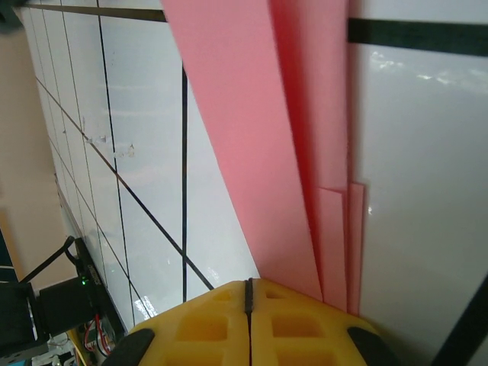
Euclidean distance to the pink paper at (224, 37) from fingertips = 7 centimeters.
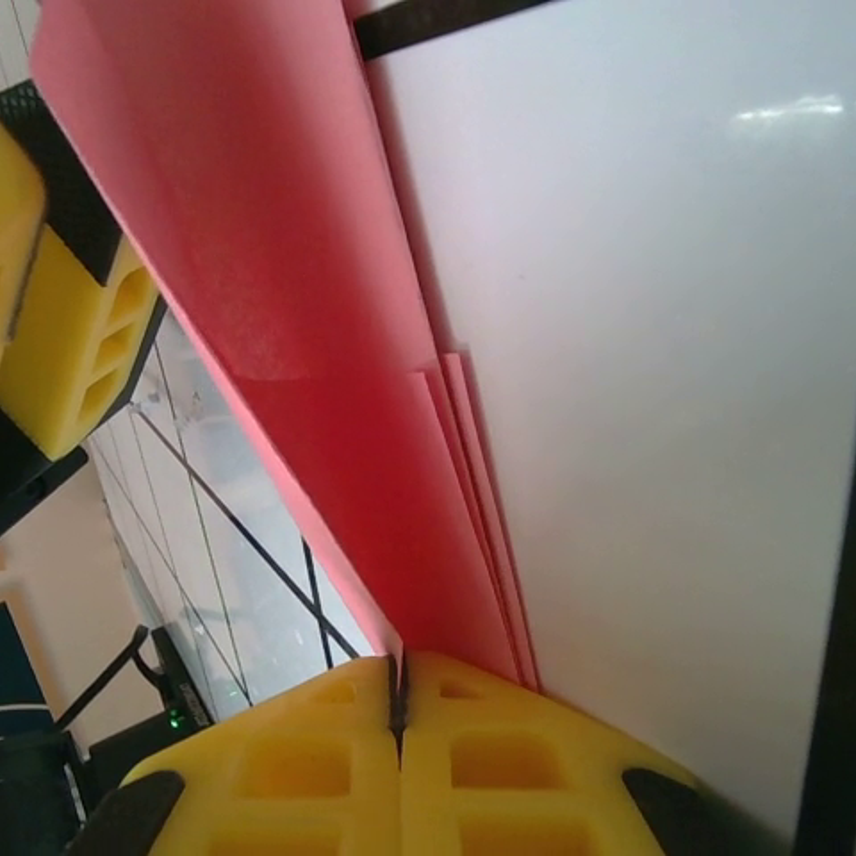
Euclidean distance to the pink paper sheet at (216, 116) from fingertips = 7 centimeters.
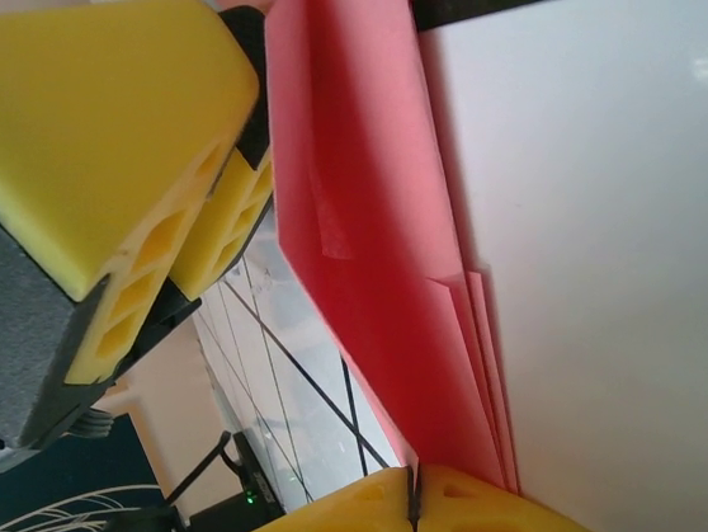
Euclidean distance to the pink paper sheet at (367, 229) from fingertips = 5 centimeters.
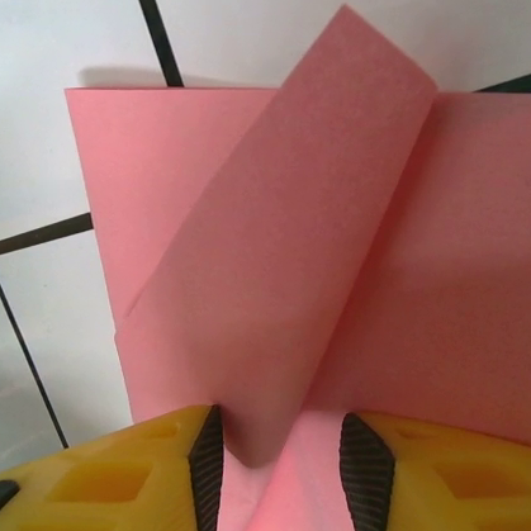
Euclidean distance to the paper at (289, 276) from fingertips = 3 centimeters.
